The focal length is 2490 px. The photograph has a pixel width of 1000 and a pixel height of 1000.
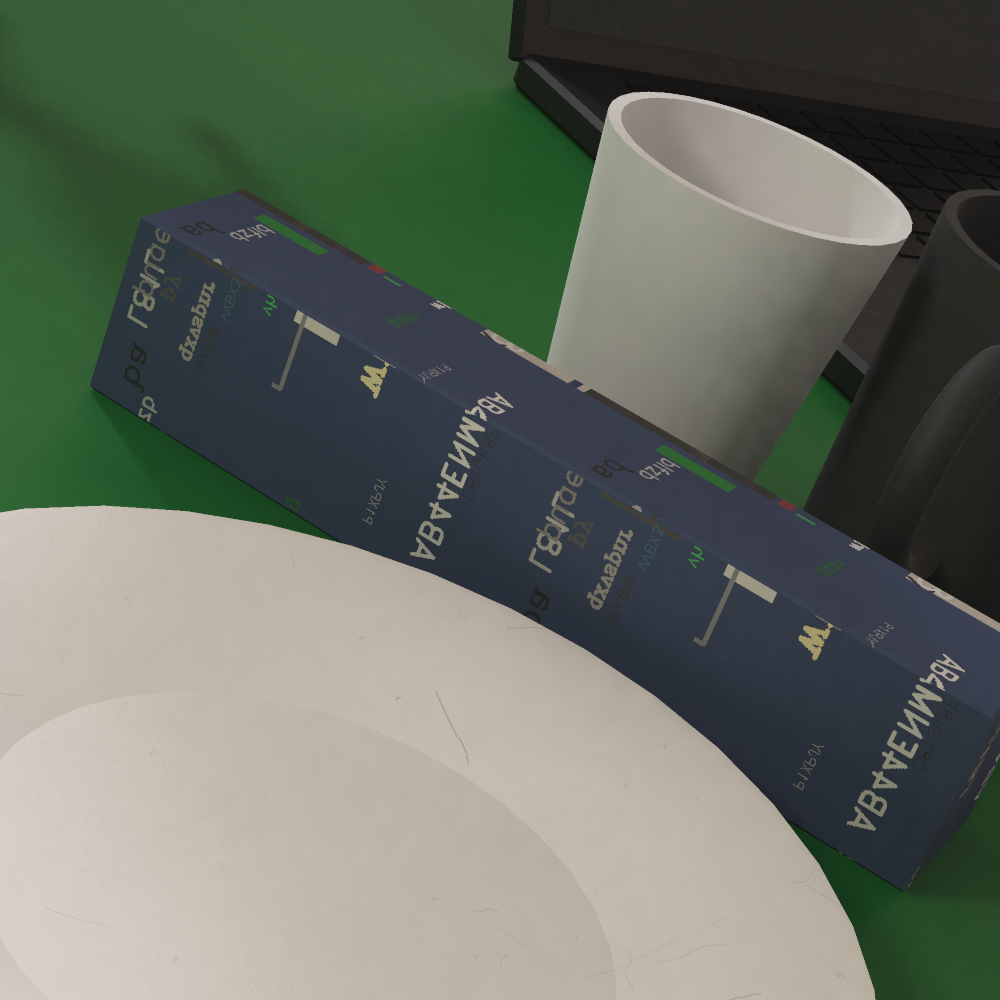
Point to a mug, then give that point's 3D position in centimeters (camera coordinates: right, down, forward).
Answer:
[896,399], at (8.9, -2.3, 56.1)

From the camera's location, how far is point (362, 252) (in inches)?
25.84

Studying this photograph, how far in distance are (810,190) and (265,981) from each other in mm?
272

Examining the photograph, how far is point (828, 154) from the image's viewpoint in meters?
0.58

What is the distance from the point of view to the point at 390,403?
50.2cm

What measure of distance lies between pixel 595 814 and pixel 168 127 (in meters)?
0.31

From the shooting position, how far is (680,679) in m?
0.49

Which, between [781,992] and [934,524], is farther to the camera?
[934,524]

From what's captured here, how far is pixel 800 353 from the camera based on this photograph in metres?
0.55

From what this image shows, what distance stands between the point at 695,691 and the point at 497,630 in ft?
0.14

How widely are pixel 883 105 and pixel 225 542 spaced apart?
19.66 inches

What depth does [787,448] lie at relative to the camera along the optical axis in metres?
0.64

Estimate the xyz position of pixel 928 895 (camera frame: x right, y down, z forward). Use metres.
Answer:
(0.082, 0.076, 0.479)

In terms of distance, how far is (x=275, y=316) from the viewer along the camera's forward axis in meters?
0.51

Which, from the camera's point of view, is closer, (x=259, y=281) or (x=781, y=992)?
(x=781, y=992)

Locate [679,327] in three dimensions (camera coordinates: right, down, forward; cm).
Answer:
(3.9, -3.7, 54.0)

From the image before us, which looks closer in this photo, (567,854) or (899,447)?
(567,854)

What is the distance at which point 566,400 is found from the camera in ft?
1.68
